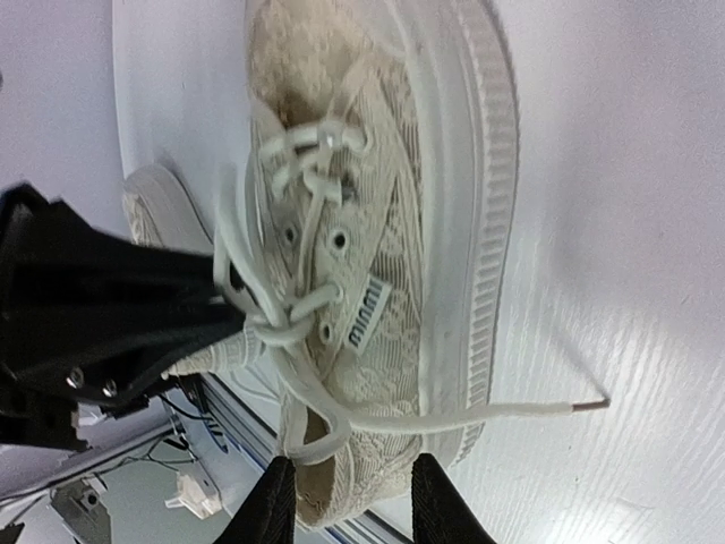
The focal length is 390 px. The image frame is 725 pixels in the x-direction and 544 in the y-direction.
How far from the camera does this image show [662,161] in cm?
8.6

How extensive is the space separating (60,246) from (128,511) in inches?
49.97

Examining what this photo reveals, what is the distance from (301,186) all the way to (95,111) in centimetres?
60.6

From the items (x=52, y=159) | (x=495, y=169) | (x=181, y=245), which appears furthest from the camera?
(x=52, y=159)

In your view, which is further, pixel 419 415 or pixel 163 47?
pixel 163 47

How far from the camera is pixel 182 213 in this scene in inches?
13.07

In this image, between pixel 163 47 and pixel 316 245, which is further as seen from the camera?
pixel 163 47

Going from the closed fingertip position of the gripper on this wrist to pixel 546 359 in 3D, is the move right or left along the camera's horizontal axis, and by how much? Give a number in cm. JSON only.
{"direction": "right", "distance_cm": 7.2}

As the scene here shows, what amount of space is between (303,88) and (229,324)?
91mm

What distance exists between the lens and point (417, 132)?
10.0 cm

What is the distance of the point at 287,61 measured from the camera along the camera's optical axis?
0.428ft

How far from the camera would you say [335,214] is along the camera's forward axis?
118mm

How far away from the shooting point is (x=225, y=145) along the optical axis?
0.878ft

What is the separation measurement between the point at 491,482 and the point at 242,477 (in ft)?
1.562

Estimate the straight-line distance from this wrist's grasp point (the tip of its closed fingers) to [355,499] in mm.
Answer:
52

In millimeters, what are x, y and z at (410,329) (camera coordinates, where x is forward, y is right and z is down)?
(118, 17, 17)

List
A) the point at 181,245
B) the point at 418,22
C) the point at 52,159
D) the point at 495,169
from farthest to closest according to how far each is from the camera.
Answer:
the point at 52,159, the point at 181,245, the point at 495,169, the point at 418,22

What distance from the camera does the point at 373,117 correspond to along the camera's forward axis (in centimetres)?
10.2

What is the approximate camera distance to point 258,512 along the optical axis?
0.064 m

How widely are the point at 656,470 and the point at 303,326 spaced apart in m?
0.148

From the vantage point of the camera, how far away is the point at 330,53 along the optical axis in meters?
0.120

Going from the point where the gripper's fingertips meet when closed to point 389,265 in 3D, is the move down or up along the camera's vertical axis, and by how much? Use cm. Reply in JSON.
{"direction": "up", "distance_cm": 5.3}

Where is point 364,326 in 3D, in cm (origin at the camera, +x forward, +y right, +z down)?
(11.5, 0.3, 1.6)

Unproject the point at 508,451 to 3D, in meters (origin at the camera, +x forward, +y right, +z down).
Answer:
(0.161, 0.072, 0.084)

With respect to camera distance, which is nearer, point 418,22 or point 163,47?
point 418,22

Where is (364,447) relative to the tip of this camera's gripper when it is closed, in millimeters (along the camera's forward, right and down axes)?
(34, 1, 10)

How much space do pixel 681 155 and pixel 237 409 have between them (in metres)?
0.441
